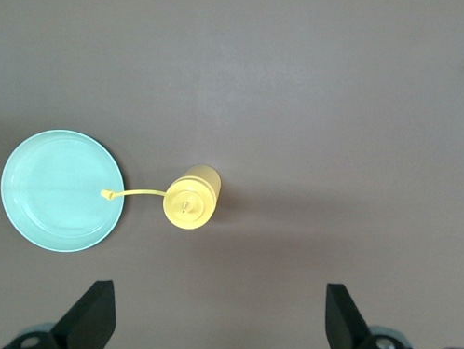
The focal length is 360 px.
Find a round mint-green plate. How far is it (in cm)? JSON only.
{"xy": [57, 173], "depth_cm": 58.7}
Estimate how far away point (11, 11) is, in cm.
57.2
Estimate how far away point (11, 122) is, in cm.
58.9
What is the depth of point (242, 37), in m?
0.577
